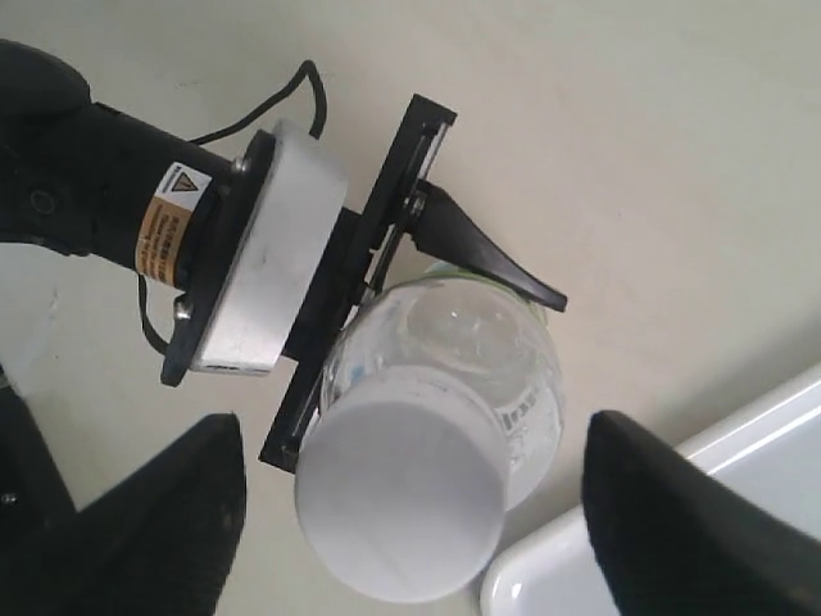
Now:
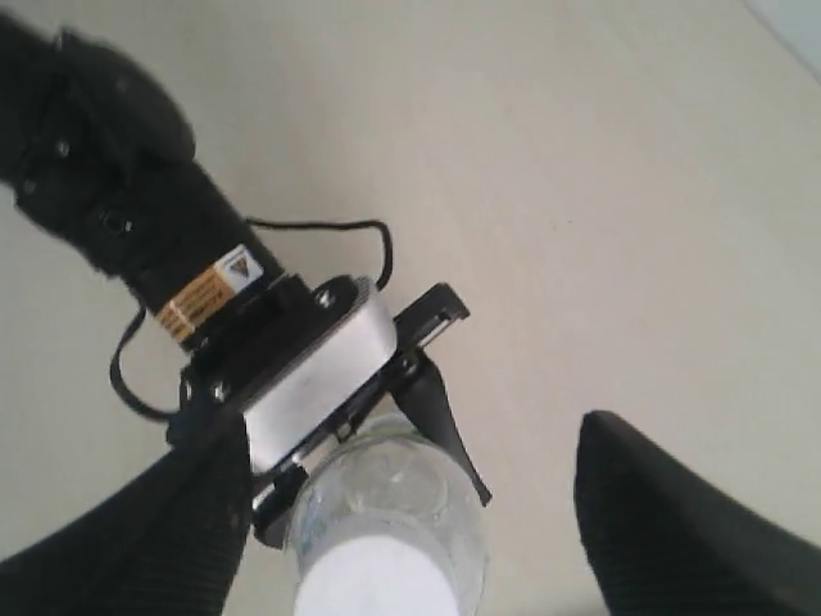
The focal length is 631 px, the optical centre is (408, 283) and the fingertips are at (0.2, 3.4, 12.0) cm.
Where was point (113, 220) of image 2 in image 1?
[40, 199]
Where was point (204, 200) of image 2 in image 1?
[115, 134]
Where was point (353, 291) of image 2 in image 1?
[272, 143]
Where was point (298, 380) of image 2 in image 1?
[252, 263]
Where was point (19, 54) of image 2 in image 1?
out of view
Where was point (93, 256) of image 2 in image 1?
[52, 243]
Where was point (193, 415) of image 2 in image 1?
[175, 344]
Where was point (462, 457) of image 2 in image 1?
[513, 271]
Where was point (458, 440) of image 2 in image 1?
[501, 255]
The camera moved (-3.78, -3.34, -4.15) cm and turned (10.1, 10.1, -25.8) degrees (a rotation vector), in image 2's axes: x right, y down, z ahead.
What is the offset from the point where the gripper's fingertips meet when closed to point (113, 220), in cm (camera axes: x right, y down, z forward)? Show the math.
In image 1: (40, 199)
Lens distortion: small
With the camera's turn undone = (40, 199) rotated by (-10.1, -10.1, 25.8) degrees = (-50, 113)
Parallax in x = -50 - 113 = -163 px
Pixels from centre = -50 - 408 = -458 px
Depth = (focal length · move right - pixels from centre · move ahead) / parallax = (631 · (-3.78) - (-458) · (-4.15)) / (-163) = (-2385.18 - 1900.7) / (-163) = -4285.88 / (-163) = 26.3 cm
Right of the camera = (x - centre x) · depth / focal length = (113 - 408) · 26.3 / 631 = -12.3 cm
Down from the camera = (y - centre y) · depth / focal length = (220 - 283) · 26.3 / 631 = -2.6 cm
Offset = (right, down, depth) - fingertips = (-12.3, -2.6, 26.3) - (0.2, 3.4, 12.0) = (-12.5, -6.0, 14.3) cm
Would the fingertips close on that exact spot? no
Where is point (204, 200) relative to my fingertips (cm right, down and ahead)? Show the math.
In image 1: (115, 134)
Lens distortion: small
With the camera's turn undone = (115, 134) rotated by (-10.1, -10.1, 25.8) degrees = (65, 94)
Parallax in x = 65 - 204 = -139 px
Pixels from centre = 65 - 408 = -343 px
Depth = (focal length · move right - pixels from centre · move ahead) / parallax = (631 · (-3.78) - (-343) · (-4.15)) / (-139) = (-2385.18 - 1423.45) / (-139) = -3808.63 / (-139) = 27.4 cm
Right of the camera = (x - centre x) · depth / focal length = (204 - 408) · 27.4 / 631 = -8.9 cm
Down from the camera = (y - centre y) · depth / focal length = (200 - 283) · 27.4 / 631 = -3.6 cm
Offset = (right, down, depth) - fingertips = (-8.9, -3.6, 27.4) - (0.2, 3.4, 12.0) = (-9.1, -7.0, 15.4) cm
Would the fingertips close on that exact spot? no
